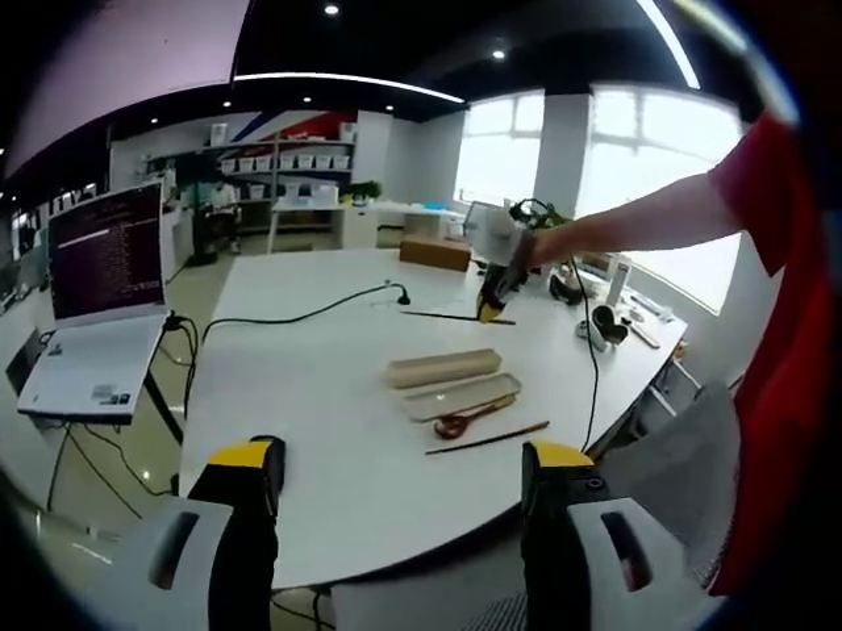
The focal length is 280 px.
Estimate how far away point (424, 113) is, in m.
5.033
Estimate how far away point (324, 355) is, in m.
0.543
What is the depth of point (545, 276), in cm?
111.8
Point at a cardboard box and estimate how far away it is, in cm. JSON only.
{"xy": [434, 253], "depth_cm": 116.8}
